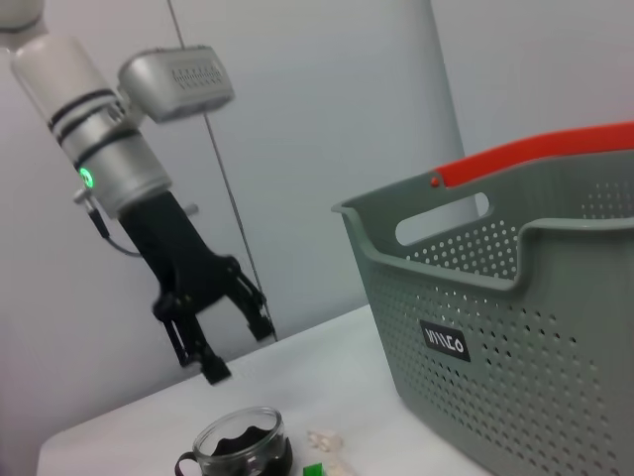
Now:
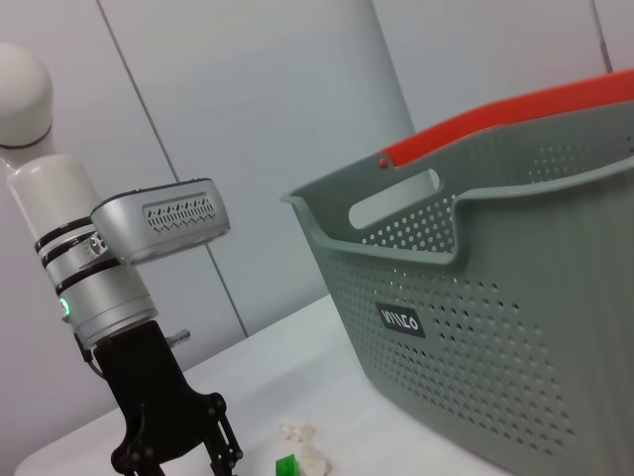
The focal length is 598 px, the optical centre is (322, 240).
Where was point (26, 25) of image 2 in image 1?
[98, 16]
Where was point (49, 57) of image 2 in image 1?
[117, 49]
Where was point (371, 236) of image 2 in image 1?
[416, 254]
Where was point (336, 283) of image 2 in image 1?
[379, 296]
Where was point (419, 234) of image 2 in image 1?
[463, 257]
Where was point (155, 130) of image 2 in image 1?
[210, 129]
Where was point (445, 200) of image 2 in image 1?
[493, 226]
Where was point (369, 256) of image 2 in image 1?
[419, 273]
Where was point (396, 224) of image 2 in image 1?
[442, 244]
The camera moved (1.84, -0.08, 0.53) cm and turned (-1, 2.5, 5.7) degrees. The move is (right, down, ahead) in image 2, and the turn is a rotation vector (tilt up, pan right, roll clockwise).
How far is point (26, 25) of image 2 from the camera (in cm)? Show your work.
In image 1: (98, 16)
Lens distortion: small
Without the rotation = (98, 16) rotated by (1, -2.5, -5.7) degrees = (44, 25)
Parallax in x = 44 - 26 = 18 px
Pixels from centre = 44 - 322 = -278 px
Depth = (focal length · move right - pixels from centre · move ahead) / parallax = (598 · 1.84 - (-278) · 0.53) / 18 = (1100.32 - (-147.34)) / 18 = 1247.66 / 18 = 69.3 cm
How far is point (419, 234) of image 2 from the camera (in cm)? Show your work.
In image 1: (463, 257)
Lens distortion: small
Without the rotation = (463, 257) rotated by (1, -2.5, -5.7) degrees = (436, 234)
Parallax in x = 436 - 419 = 17 px
Pixels from centre = 436 - 322 = 114 px
Depth = (focal length · move right - pixels from centre · move ahead) / parallax = (598 · 1.84 - 114 · 0.53) / 17 = (1100.32 - 60.42) / 17 = 1039.9 / 17 = 61.2 cm
